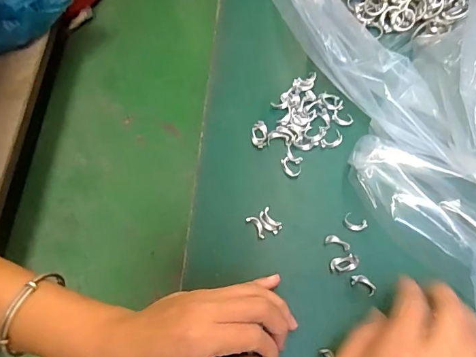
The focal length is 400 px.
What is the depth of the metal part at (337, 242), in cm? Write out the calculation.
Opposite edges: (324, 238), (350, 247)
Real size: about 2.1 cm
Size in pixels = sqrt((350 - 324)^2 + (247 - 238)^2) = 28 px
Depth = focal length * real size / size in pixels = 400 * 2.1 / 28 = 30.0 cm
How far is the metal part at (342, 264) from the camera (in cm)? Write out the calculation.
Opposite edges: (329, 268), (359, 259)
Real size: about 2.4 cm
Size in pixels = sqrt((359 - 329)^2 + (268 - 259)^2) = 31 px
Depth = focal length * real size / size in pixels = 400 * 2.4 / 31 = 31.0 cm
